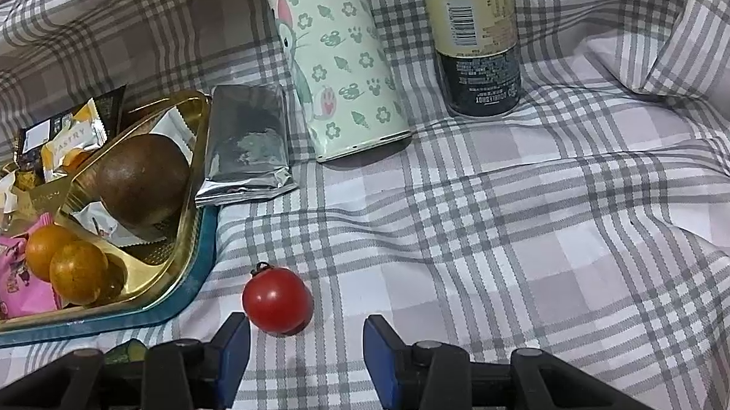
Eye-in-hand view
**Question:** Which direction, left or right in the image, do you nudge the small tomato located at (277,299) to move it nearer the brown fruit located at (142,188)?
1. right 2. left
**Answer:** 2

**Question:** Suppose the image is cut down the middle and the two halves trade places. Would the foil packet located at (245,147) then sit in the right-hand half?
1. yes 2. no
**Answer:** 1

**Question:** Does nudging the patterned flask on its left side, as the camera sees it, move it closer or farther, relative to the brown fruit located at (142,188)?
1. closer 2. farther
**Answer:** 2

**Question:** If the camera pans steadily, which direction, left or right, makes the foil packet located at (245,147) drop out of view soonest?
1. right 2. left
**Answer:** 1

